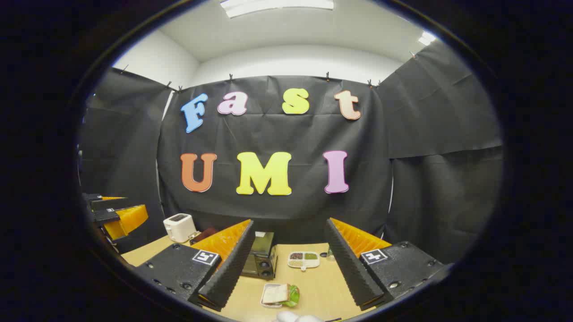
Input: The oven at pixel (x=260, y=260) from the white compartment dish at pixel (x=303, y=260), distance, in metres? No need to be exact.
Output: 0.28
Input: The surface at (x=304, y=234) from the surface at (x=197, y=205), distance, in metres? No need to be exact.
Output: 0.78
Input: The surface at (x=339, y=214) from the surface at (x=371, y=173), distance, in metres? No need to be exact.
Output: 0.39
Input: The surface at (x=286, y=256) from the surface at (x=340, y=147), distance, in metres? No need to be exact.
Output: 0.81
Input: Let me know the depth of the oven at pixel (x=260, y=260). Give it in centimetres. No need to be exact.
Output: 40
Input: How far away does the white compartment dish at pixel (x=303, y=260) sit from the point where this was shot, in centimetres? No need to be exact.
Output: 56
